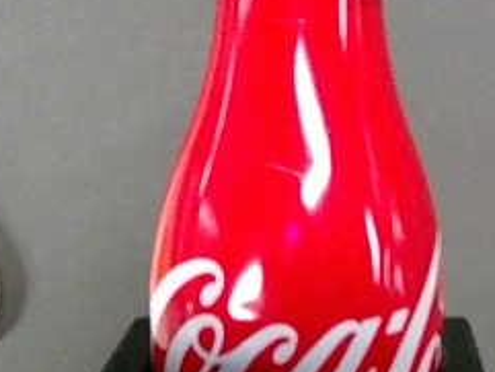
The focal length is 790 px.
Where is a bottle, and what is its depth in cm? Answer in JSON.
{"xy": [296, 253], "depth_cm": 11.7}
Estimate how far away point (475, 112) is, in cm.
34.9
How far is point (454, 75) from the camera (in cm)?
34.7
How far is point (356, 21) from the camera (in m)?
0.126
